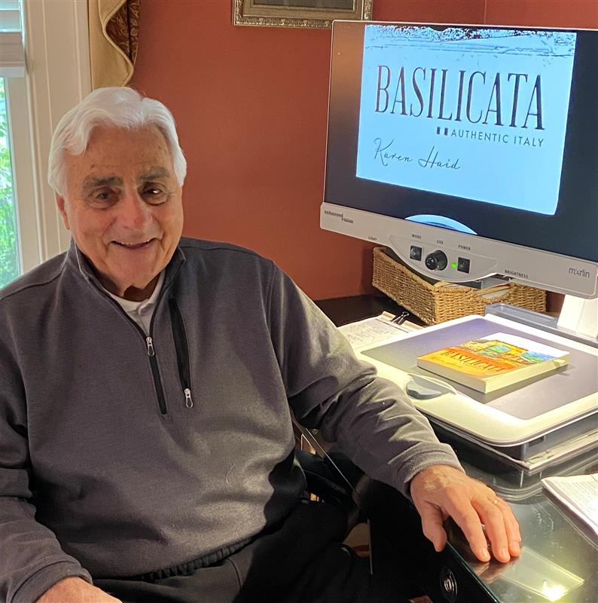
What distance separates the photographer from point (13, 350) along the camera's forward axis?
127cm

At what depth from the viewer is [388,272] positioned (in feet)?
7.41

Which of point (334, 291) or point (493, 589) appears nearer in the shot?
point (493, 589)

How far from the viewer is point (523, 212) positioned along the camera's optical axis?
1.47 metres

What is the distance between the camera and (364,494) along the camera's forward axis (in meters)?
1.40

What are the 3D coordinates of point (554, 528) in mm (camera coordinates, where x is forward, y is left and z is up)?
(1137, -361, -320)

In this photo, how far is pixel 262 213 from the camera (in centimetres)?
234

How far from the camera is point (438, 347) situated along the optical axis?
162cm

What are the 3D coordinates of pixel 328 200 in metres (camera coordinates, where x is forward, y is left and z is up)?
(1.86, -0.07, 0.23)

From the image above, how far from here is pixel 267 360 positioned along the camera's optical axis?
1.42 m

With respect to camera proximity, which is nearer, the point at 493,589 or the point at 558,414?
the point at 493,589

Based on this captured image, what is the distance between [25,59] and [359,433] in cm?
127

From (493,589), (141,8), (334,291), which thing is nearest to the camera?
(493,589)

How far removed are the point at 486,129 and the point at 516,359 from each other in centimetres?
43

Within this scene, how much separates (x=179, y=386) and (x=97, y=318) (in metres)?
0.17

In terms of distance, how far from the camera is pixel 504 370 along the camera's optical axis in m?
1.45

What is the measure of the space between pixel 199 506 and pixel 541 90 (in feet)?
3.00

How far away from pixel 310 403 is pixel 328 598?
337mm

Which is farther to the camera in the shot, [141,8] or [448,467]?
[141,8]

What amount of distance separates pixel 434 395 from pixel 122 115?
728 millimetres

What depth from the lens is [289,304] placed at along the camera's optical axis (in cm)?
146

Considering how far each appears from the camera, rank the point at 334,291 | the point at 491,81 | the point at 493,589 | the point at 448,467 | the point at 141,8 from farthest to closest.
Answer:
the point at 334,291 → the point at 141,8 → the point at 491,81 → the point at 448,467 → the point at 493,589

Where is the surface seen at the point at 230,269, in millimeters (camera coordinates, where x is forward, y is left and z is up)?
(1446, 124, 57)
